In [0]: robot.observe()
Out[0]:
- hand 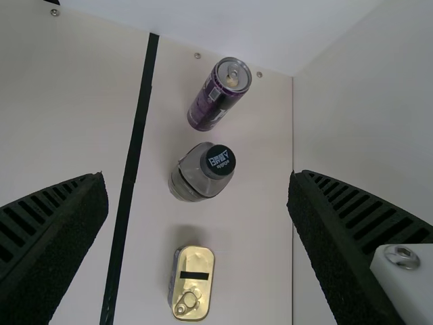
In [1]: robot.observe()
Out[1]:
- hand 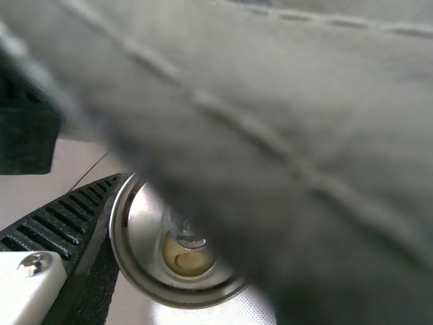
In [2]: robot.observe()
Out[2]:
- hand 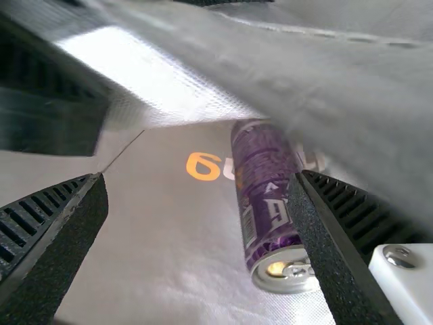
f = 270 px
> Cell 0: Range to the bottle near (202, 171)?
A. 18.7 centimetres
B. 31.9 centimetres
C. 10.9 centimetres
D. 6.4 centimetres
B
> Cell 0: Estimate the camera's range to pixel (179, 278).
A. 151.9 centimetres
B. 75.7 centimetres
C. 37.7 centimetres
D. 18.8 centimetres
C
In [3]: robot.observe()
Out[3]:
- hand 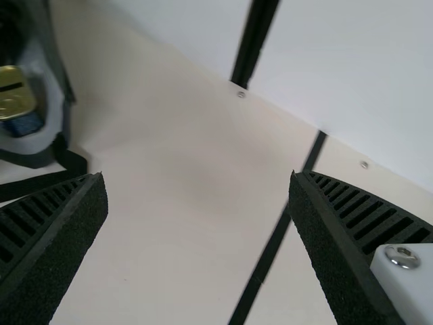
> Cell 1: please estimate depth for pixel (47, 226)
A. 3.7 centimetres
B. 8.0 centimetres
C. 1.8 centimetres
B
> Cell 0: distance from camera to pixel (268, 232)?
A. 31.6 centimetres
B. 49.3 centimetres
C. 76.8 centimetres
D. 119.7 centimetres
B
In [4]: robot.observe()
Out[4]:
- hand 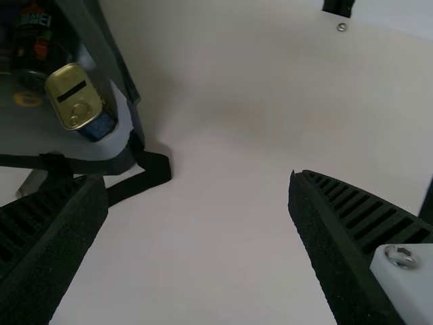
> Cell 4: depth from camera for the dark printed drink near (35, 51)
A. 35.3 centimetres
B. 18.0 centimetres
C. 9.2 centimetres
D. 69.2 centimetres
A
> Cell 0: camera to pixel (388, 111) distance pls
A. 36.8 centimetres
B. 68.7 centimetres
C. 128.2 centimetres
A
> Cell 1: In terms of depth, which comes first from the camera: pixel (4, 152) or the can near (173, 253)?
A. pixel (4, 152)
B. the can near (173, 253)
A
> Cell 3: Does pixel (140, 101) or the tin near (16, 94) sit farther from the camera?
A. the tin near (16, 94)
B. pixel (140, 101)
B
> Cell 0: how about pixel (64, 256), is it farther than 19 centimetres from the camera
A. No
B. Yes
A
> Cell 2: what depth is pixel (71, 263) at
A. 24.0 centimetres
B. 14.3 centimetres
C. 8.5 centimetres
C
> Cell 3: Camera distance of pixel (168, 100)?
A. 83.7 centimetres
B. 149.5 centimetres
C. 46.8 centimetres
C
